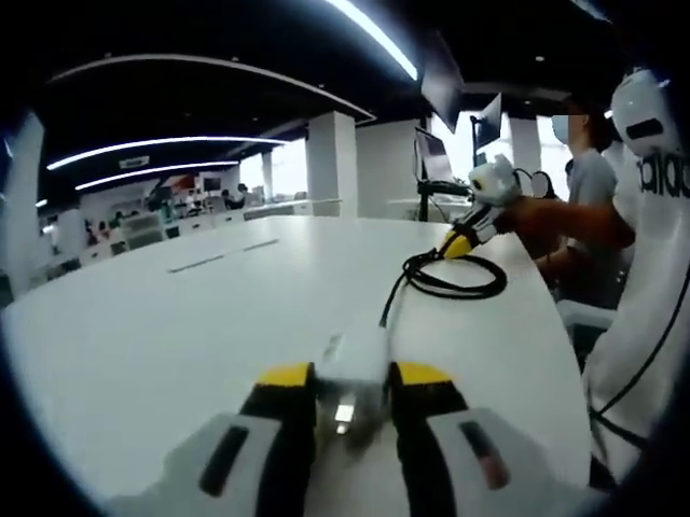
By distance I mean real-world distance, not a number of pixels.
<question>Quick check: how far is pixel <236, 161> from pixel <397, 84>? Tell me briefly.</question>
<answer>Just about 5.10 metres.</answer>
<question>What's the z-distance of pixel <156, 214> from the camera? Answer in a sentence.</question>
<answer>It's roughly 1.37 metres from the lens.</answer>
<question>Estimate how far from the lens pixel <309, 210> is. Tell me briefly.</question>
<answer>3.50 metres, roughly.</answer>
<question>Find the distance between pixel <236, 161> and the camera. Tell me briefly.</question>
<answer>5.83 metres, roughly.</answer>
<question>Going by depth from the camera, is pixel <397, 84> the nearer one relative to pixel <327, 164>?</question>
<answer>yes</answer>
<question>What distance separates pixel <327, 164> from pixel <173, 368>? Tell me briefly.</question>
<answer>About 4.61 metres apart.</answer>
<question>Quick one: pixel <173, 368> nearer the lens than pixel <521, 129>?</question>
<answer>yes</answer>
